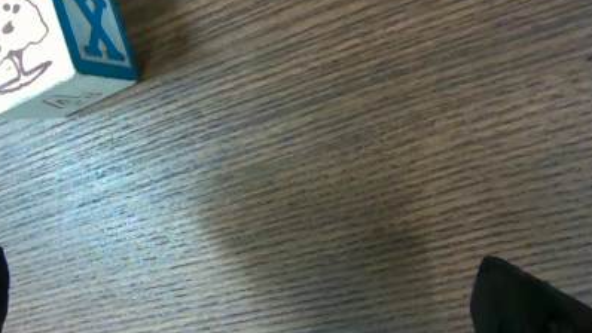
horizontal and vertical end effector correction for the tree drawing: 2.2in to the left / 1.5in up
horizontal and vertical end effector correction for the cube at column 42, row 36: 1.9in to the left / 1.5in up
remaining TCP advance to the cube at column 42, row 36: 1.6in
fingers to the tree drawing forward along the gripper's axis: 1.7in
